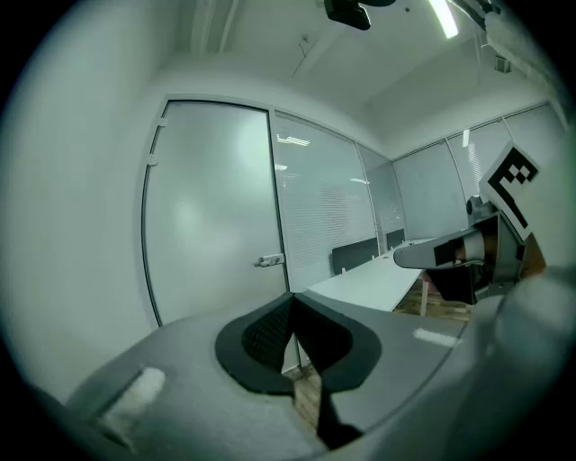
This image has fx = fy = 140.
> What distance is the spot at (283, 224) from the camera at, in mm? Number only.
960
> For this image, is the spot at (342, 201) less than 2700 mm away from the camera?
yes
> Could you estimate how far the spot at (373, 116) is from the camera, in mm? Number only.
2477
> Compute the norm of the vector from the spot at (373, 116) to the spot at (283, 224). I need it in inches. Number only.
148.9
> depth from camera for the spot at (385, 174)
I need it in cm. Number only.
202.8
